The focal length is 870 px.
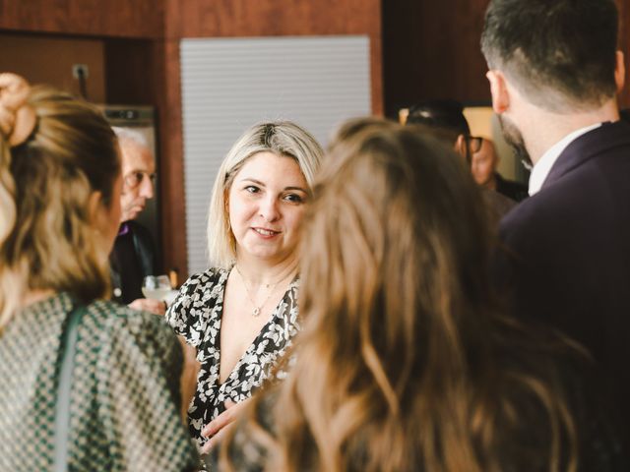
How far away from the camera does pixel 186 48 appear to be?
580 cm

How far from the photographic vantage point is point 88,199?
1.41m

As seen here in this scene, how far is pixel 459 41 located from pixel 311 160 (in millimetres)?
4427

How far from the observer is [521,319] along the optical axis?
4.40 ft

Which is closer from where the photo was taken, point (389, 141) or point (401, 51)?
point (389, 141)

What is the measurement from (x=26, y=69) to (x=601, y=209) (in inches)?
205

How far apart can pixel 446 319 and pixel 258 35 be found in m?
4.98

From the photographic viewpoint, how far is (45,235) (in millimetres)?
1396

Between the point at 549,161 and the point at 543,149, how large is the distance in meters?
0.03

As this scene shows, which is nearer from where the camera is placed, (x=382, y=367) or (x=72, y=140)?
(x=382, y=367)

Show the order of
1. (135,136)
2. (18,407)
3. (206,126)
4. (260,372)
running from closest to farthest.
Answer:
(18,407) < (260,372) < (135,136) < (206,126)

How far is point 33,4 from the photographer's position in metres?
5.35

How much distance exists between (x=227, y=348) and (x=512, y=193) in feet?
10.3

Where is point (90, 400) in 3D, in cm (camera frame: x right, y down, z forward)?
(-35, 25, 134)

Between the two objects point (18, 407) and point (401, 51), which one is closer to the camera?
point (18, 407)

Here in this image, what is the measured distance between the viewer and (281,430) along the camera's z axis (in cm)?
116

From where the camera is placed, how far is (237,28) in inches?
229

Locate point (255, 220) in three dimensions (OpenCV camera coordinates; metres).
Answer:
(-0.17, -0.04, 2.47)

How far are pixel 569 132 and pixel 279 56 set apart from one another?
4436 mm

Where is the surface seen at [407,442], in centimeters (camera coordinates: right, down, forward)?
(12, 26, 110)

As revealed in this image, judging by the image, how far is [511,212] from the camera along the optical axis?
154cm

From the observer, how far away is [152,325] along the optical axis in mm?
1413

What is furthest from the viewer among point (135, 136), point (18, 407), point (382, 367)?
point (135, 136)
